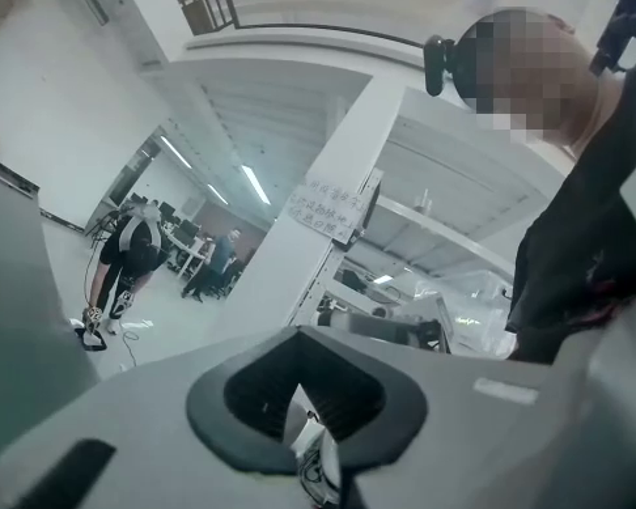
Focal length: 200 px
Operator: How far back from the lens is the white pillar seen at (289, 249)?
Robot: From where the picture was taken, the white pillar seen at (289, 249) is about 2.4 feet away.
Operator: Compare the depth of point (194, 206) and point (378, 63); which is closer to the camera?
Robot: From the camera's viewpoint, the closer of point (194, 206) and point (378, 63) is point (378, 63).
